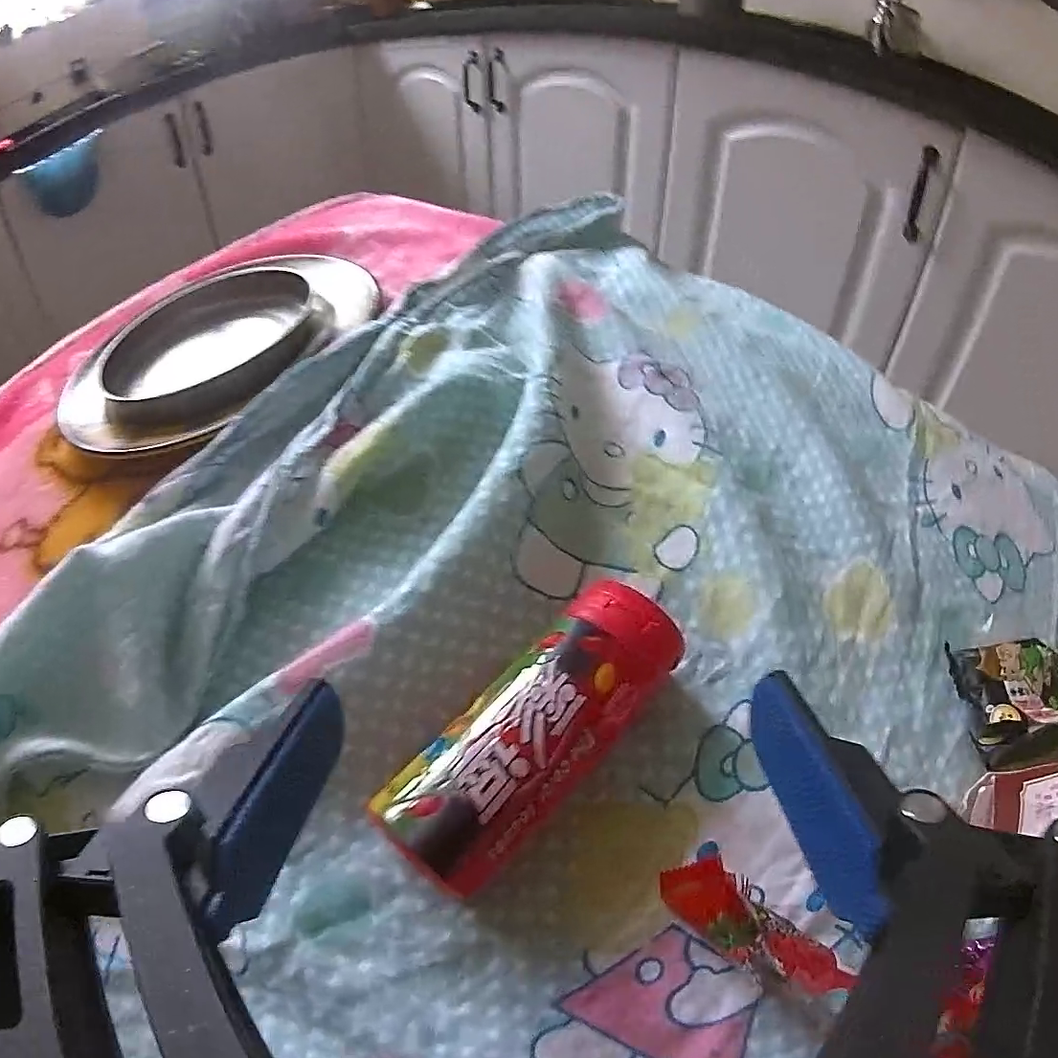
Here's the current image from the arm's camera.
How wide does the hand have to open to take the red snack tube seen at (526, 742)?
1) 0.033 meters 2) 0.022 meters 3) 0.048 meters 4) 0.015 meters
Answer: 1
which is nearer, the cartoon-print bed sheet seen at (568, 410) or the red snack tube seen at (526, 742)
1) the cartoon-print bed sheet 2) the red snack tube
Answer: 2
